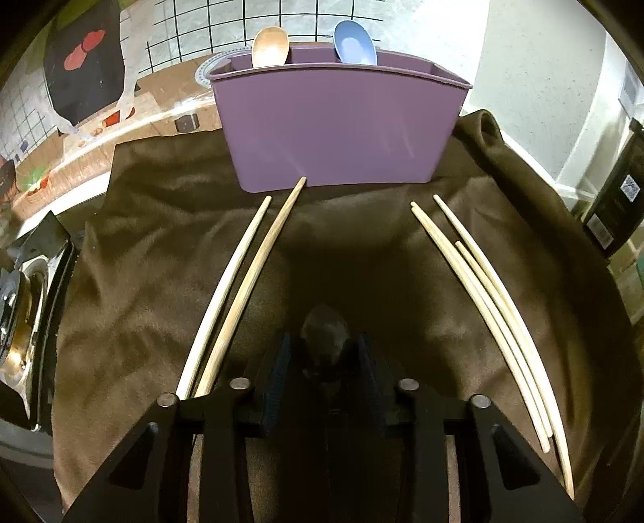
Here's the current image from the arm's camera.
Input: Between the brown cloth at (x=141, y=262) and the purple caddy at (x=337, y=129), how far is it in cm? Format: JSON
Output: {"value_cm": 16.7}
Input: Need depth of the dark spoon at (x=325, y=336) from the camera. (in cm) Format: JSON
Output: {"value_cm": 11.6}
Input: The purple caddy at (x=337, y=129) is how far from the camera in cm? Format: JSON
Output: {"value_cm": 15.1}
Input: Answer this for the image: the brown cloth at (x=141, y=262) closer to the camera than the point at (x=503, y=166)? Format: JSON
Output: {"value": true}
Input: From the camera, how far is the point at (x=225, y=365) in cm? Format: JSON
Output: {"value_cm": 11.6}
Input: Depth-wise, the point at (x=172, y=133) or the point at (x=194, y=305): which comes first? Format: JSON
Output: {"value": "point at (x=194, y=305)"}
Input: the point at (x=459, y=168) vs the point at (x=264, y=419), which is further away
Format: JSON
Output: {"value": "point at (x=459, y=168)"}
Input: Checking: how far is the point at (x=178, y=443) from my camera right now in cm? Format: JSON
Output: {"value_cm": 5.2}
